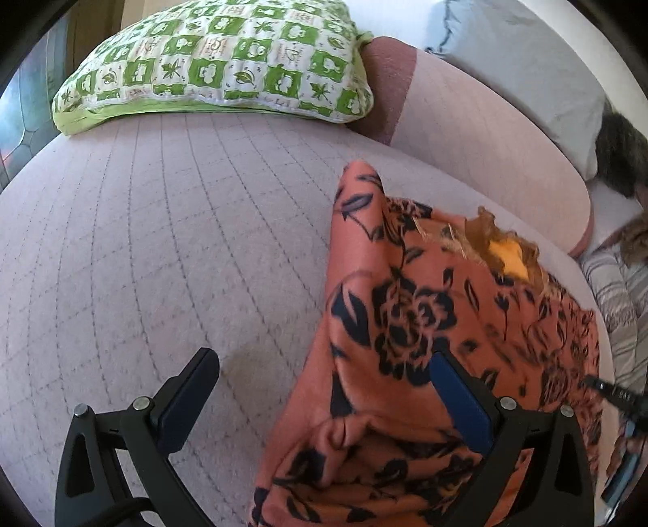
Q: Distance from camera to the quilted bed at x=162, y=227: does it exceed 20 cm? Return a boolean.
A: false
Q: Measured from the camera, is the surface at x=244, y=201 farther than the surface at x=369, y=199? Return a boolean.
A: true
Q: What depth would a depth sensor at the camera report for the surface at x=320, y=303? Reply in plain English.
A: Roughly 14.8 cm from the viewpoint.
Q: Is the camera more than 9.5 cm away from the surface at x=297, y=73? Return a boolean.
A: true
Q: Tell me how far into the scene the surface at x=185, y=108 sits, measured from the camera. Reply in plain English.
A: 23.7 cm, roughly.
Q: At what distance from the camera does the surface at x=416, y=264 appear? Reply in plain English.
A: 16.6 cm from the camera.
Q: How far is the surface at x=218, y=151 from where the picture was taken? Reply in plain English.
A: Roughly 21.5 cm from the viewpoint.
Q: What is the Euclidean distance between the surface at x=218, y=151 and the quilted bed at x=162, y=227? Reply in plain English.
A: It comes to 11.7 cm.
